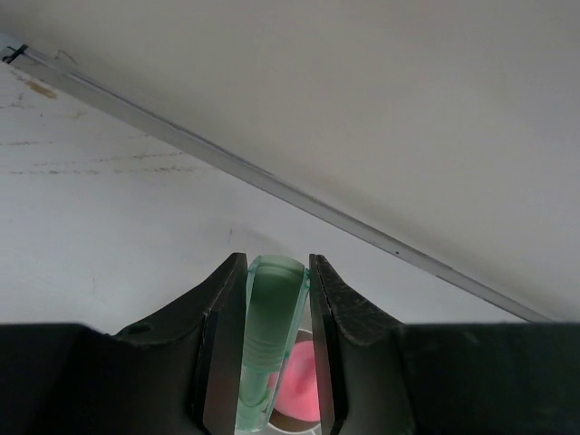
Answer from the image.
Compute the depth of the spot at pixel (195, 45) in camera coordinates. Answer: 12.1 inches
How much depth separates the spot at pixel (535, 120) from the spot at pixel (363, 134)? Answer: 2.7 inches
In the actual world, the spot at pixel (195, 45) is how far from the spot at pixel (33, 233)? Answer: 8.6 inches
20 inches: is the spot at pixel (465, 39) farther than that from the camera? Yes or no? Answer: no
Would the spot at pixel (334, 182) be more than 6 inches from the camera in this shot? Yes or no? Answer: yes
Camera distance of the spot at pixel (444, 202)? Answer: 14.5 inches
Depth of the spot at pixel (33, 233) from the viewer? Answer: 12.2 inches
